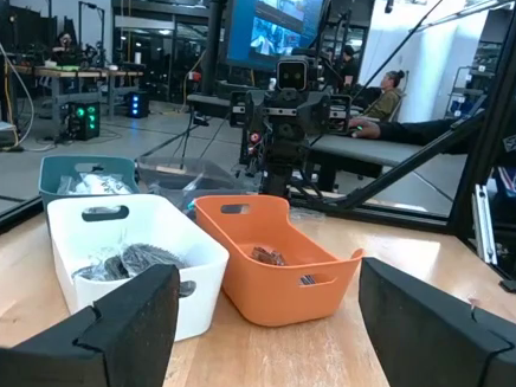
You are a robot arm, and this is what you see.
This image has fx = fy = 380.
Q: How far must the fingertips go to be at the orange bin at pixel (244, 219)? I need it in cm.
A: 44.3
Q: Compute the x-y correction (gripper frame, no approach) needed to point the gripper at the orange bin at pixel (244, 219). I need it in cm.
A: 0.5 right, 15.4 down
